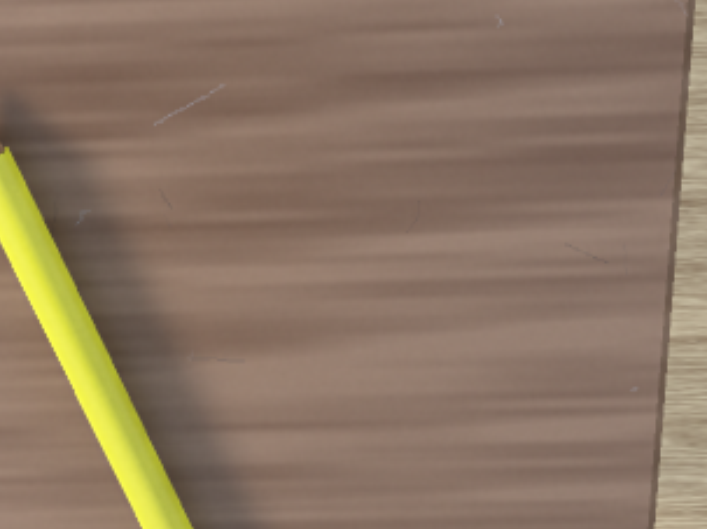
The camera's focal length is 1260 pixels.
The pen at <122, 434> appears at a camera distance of 0.223 metres.
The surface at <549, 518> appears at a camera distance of 0.247 metres.
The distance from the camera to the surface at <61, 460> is 0.233 metres.
